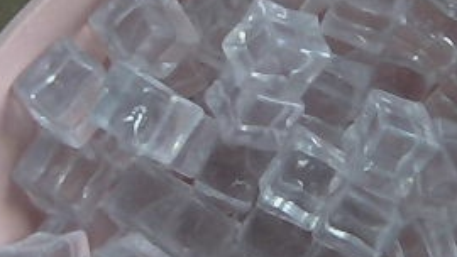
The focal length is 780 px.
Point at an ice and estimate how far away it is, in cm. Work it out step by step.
Location: (58, 88)
Edges: (39, 124), (93, 59)
Size in the image = √((93 - 39)² + (124 - 59)²) = 85 px
Physical size ≈ 2.5 cm
Distance from the camera = focal length · physical size / size in the image = 780 · 2.5 / 85 = 22.9 cm
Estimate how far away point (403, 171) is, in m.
0.244
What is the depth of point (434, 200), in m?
0.245
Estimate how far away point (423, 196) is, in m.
0.245
